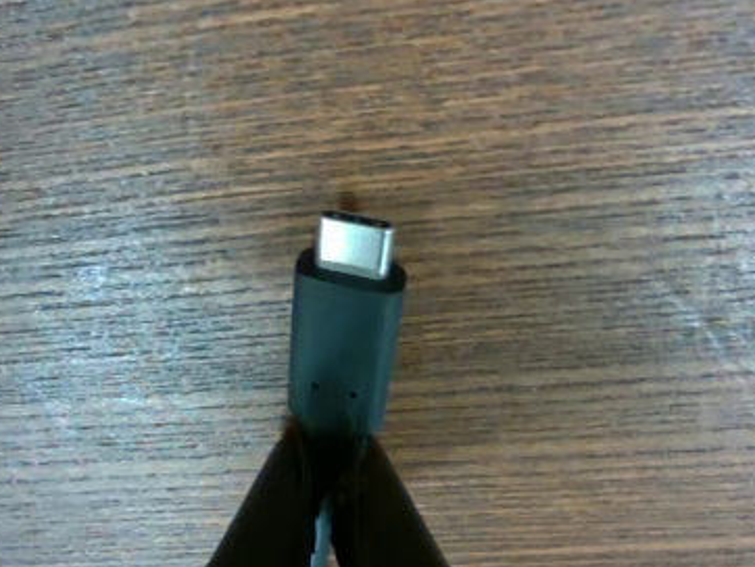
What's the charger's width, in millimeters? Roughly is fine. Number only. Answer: 12
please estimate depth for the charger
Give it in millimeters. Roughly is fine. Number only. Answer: 80
